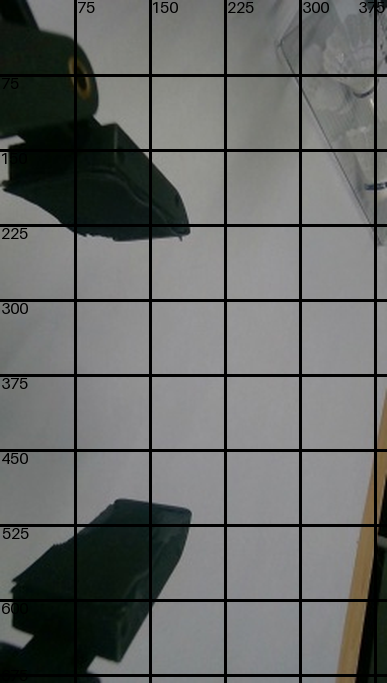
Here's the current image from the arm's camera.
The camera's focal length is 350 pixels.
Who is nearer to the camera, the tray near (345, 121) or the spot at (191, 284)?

Comparing the tray near (345, 121) with the spot at (191, 284), the nearer to the camera is the spot at (191, 284).

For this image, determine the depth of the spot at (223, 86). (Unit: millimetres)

The spot at (223, 86) lies at roughly 249 mm from the camera.

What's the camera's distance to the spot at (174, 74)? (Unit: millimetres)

The spot at (174, 74) lies at roughly 219 mm from the camera.

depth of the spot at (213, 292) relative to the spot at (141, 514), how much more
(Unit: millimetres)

Subtracting the depth of the spot at (141, 514) from that of the spot at (213, 292) gives 138 mm.

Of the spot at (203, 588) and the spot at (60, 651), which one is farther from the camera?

Between the spot at (60, 651) and the spot at (203, 588), the object deeper in the scene is the spot at (203, 588).

